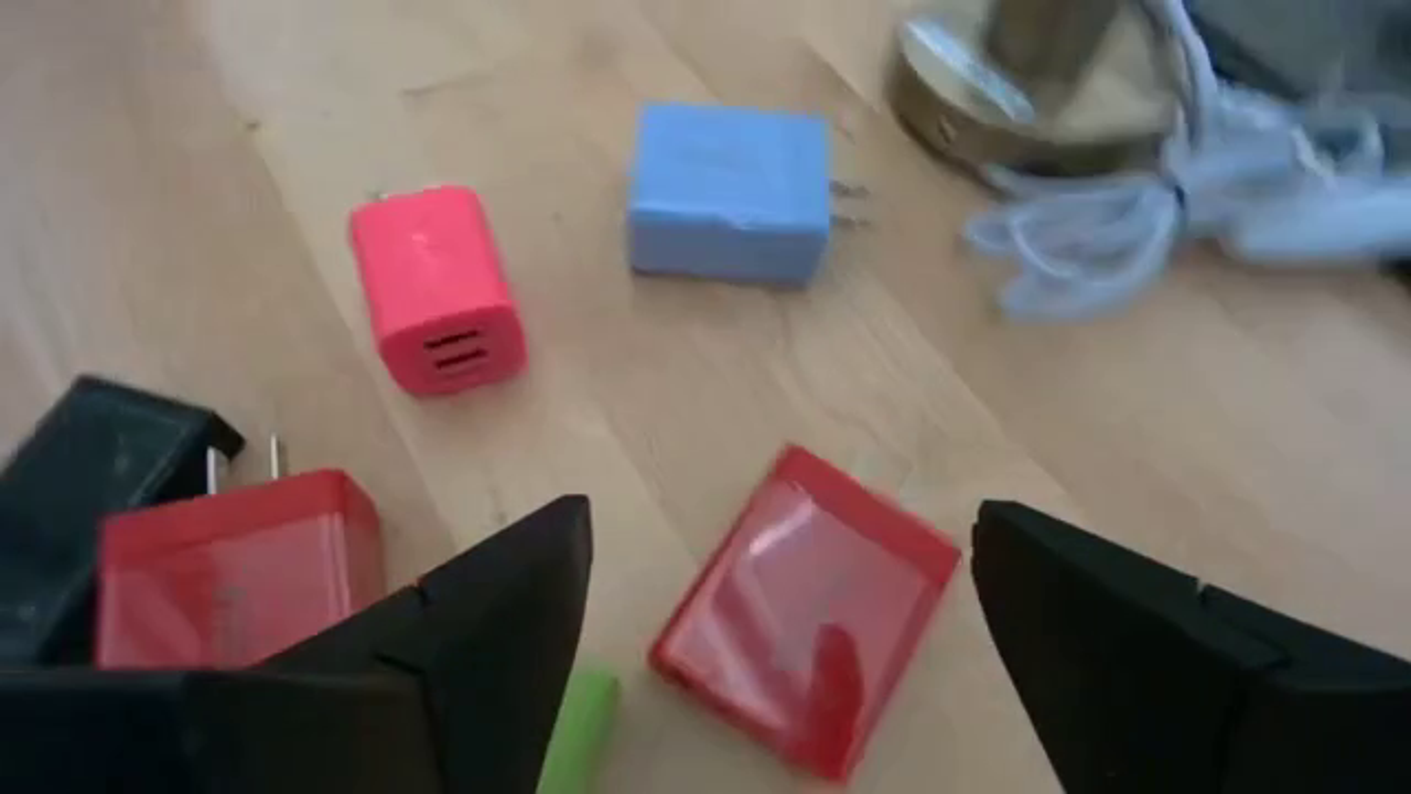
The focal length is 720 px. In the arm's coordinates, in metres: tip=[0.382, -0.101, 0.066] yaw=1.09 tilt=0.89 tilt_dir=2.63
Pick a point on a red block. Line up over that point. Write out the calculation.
Red block: pixel (785, 642)
Where the gripper would land: (754, 590)
Gap right in the image ≈ 0.006 m
Gap up in the image ≈ -0.011 m
Image right, in the arm's axes = (cos(yaw), sin(yaw)) = (cos(1.09), sin(1.09)) = (0.462, 0.887)
Image up, in the arm's axes = (-sin(yaw), cos(yaw)) = (-0.887, 0.462)
Move = gap right × image right + gap up × image up = 0.006 × (0.462, 0.887) + (-0.011) × (-0.887, 0.462) = (0.013, 0.000) m
Target = tip + move = (0.382, -0.101) + (0.013, 0.000) = (0.395, -0.101) m
Length of the move = √(0.013² + 0.000²) = 0.013 m
Already lined up (within 0.02 m)? 0.013 < 0.02, so yes
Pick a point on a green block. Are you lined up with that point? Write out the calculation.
Green block: pixel (589, 695)
Where the gripper would land: (754, 590)
Gap right in the image ≈ -0.031 m
Gap up in the image ≈ -0.020 m
Image right, in the arm's axes = (cos(yaw), sin(yaw)) = (cos(1.09), sin(1.09)) = (0.462, 0.887)
Image up, in the arm's axes = (-sin(yaw), cos(yaw)) = (-0.887, 0.462)
Move = gap right × image right + gap up × image up = -0.031 × (0.462, 0.887) + (-0.020) × (-0.887, 0.462) = (0.003, -0.037) m
Target = tip + move = (0.382, -0.101) + (0.003, -0.037) = (0.385, -0.138) m
Length of the move = √(0.003² + (-0.037)²) = 0.037 m
Lined up (within 0.02 m)? 0.037 ≥ 0.02, so no
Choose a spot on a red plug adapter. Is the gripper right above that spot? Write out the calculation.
Red plug adapter: pixel (448, 331)
Where the gripper would land: (754, 590)
Gap right in the image ≈ -0.069 m
Gap up in the image ≈ 0.055 m
Image right, in the arm's axes = (cos(yaw), sin(yaw)) = (cos(1.09), sin(1.09)) = (0.462, 0.887)
Image up, in the arm's axes = (-sin(yaw), cos(yaw)) = (-0.887, 0.462)
Move = gap right × image right + gap up × image up = -0.069 × (0.462, 0.887) + 0.055 × (-0.887, 0.462) = (-0.081, -0.036) m
Target = tip + move = (0.382, -0.101) + (-0.081, -0.036) = (0.301, -0.137) m
Length of the move = √((-0.081)² + (-0.036)²) = 0.089 m
Lined up (within 0.02 m)? 0.089 ≥ 0.02, so no
